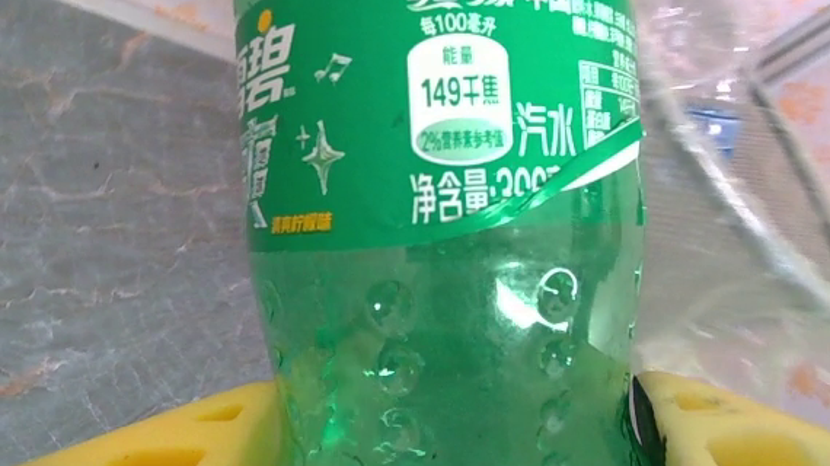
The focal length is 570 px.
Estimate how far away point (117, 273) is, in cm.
31.3
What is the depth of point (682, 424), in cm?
7.3
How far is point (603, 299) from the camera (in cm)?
6.8
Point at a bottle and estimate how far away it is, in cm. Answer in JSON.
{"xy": [434, 22], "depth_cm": 6.0}
